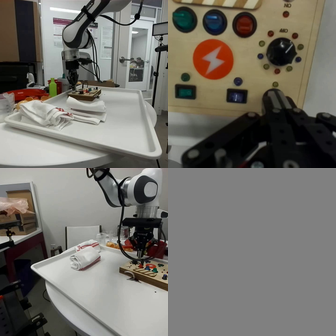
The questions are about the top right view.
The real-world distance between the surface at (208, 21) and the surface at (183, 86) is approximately 6.8 centimetres.
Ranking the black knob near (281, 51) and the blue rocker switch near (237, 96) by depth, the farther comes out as the blue rocker switch.
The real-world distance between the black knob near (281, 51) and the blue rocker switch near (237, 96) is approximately 6.2 centimetres.
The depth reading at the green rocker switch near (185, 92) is 17.1 centimetres.
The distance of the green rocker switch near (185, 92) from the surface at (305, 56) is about 12.3 centimetres.
